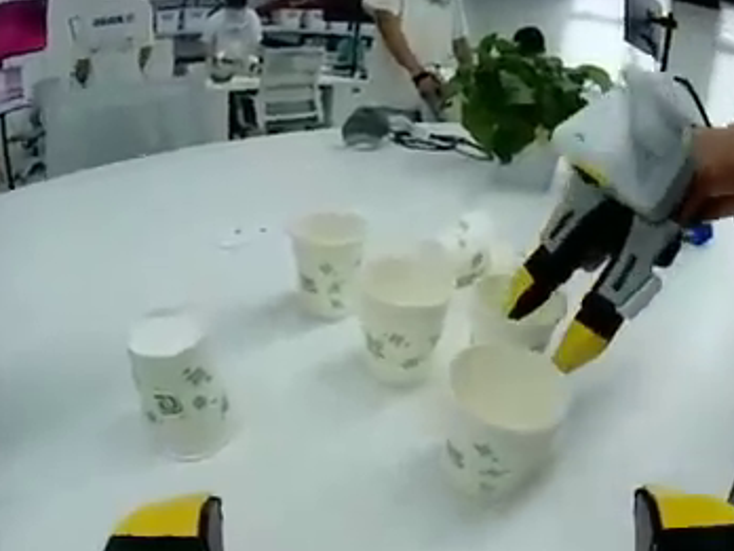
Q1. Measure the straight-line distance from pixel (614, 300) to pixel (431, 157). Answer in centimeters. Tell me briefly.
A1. Just about 83.6 cm.

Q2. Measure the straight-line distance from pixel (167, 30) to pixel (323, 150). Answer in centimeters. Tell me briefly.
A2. Just about 415.3 cm.

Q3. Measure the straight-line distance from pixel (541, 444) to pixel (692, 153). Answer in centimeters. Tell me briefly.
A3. Just about 20.1 cm.

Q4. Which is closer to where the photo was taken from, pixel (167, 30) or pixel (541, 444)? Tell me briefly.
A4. Pixel (541, 444) is nearer.

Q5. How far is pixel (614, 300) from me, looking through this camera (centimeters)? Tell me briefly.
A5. It's roughly 25.4 cm from the lens.

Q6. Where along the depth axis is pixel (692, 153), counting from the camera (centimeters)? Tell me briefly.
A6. About 21.2 cm.

